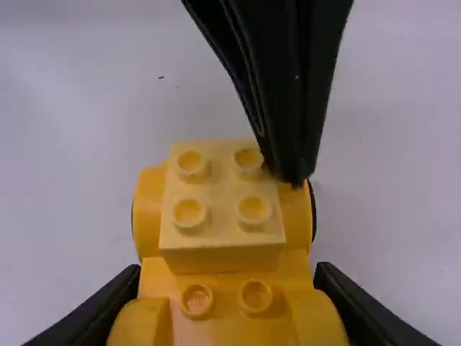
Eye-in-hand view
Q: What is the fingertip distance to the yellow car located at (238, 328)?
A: 2.5 centimeters
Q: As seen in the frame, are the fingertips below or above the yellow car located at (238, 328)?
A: above
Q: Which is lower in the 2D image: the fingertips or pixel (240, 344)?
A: pixel (240, 344)
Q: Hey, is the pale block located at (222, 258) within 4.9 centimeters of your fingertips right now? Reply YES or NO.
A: YES
